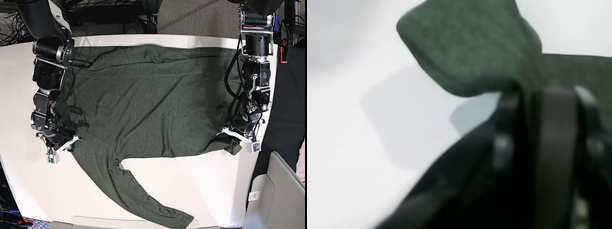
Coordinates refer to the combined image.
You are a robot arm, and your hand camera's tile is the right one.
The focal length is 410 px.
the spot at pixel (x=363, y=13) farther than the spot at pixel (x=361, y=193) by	1.2 inches.
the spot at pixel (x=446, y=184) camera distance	3.4 inches.
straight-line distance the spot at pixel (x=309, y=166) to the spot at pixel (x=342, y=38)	2.3 inches.
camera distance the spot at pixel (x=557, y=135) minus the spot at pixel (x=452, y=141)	-3.1 inches.
